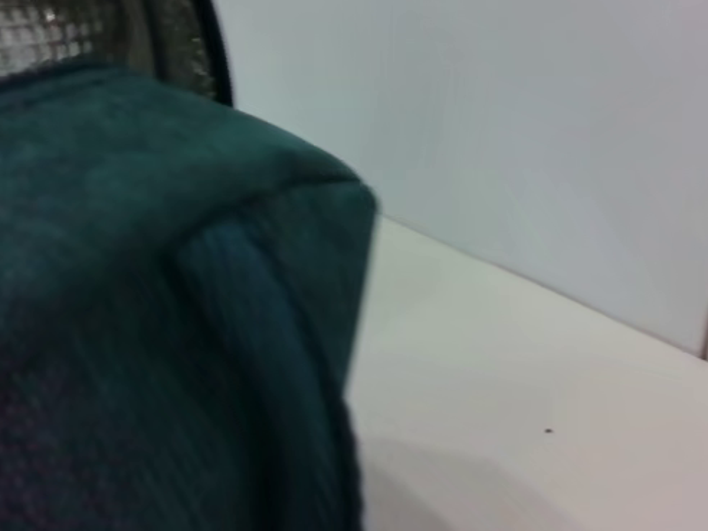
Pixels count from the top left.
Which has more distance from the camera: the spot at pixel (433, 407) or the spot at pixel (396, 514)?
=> spot at pixel (433, 407)
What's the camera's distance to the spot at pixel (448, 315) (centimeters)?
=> 38.3
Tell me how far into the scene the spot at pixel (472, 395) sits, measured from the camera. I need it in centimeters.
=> 33.6
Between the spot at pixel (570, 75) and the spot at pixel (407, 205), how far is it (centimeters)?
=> 12.3
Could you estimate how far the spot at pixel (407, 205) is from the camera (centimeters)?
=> 43.5
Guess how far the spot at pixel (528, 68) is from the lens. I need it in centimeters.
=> 34.4
